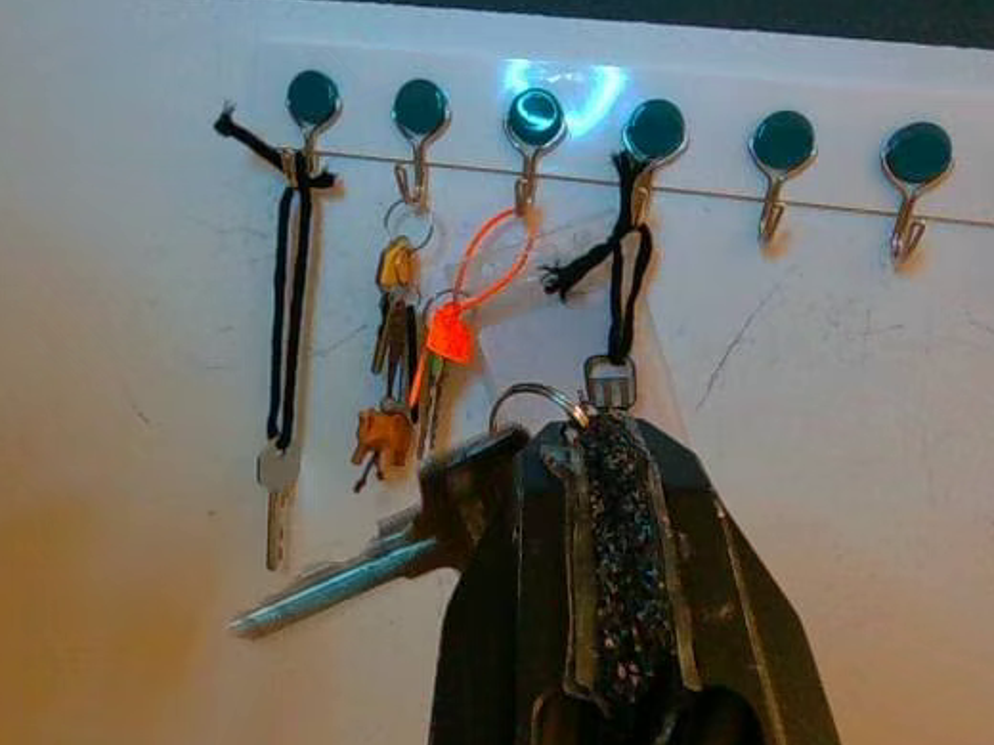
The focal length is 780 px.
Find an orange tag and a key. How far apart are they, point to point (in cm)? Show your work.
Orange tag: pixel (450, 337), depth ≈ 24.6 cm
Key: pixel (276, 465), depth ≈ 29.5 cm
Offset across the image ≈ 8.5 cm
Depth offset = 29.5 - 24.6 = 4.9 cm
Distance = √(offset across the image² + depth offset²) = √(8.5² + 4.9²) = 9.8 cm
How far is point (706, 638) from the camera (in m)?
0.07
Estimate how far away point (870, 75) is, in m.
0.24
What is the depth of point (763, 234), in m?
0.25
